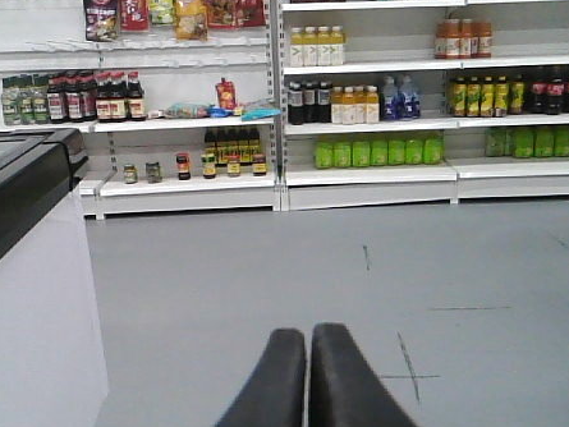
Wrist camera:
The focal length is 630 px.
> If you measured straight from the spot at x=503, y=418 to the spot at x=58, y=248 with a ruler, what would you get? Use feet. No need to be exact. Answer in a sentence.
That's roughly 4 feet.
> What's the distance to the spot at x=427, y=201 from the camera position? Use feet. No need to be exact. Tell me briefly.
Approximately 11 feet.
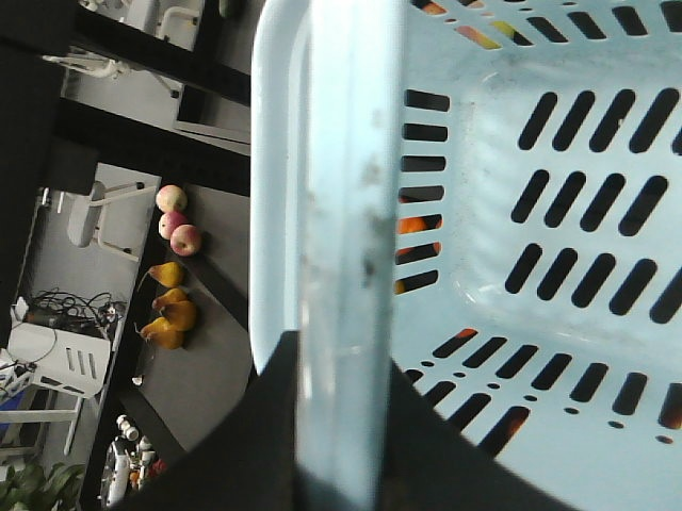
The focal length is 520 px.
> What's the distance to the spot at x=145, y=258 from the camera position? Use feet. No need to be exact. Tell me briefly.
Approximately 5 feet.
